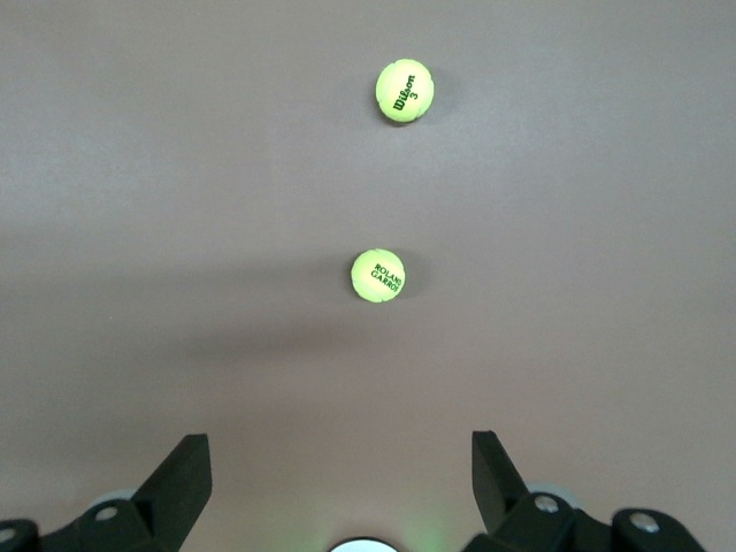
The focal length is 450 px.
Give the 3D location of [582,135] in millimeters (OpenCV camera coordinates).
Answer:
(272, -183, 567)

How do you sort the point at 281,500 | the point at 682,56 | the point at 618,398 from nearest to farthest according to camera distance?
1. the point at 682,56
2. the point at 618,398
3. the point at 281,500

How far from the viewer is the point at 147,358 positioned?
63.9cm

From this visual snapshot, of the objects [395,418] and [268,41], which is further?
[395,418]

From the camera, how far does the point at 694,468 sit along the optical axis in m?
0.657

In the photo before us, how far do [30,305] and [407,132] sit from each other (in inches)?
22.80

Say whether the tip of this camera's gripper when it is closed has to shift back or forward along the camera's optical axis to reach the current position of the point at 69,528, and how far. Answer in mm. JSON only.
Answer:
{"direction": "back", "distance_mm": 58}

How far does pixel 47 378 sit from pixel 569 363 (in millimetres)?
758

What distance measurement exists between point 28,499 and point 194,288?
445mm

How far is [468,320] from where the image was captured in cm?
61.9

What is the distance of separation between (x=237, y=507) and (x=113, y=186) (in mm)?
507

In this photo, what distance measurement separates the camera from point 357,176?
0.584 m

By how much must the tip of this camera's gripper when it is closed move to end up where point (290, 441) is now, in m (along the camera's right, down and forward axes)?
(-0.109, 0.183, 0.497)

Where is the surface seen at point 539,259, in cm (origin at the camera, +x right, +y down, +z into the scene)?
(22.9, -2.5, 60.0)

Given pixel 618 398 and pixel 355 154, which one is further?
pixel 618 398

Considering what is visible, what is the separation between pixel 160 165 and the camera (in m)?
0.584

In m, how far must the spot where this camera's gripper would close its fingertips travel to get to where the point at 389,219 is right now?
0.453

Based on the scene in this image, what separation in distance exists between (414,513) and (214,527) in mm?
315

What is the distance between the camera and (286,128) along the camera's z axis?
57.3 cm

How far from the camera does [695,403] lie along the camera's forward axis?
636mm

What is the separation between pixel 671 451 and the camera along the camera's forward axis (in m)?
0.652

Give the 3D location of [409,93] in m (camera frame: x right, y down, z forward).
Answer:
(0.045, -0.210, 0.506)

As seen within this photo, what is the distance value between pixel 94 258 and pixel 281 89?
0.345 meters

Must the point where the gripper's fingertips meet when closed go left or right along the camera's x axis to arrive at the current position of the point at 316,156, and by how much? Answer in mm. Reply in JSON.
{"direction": "left", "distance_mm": 59}

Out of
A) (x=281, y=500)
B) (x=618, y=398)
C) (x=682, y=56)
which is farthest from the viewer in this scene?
(x=281, y=500)

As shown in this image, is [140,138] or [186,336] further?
[186,336]

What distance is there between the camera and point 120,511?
4.13 inches
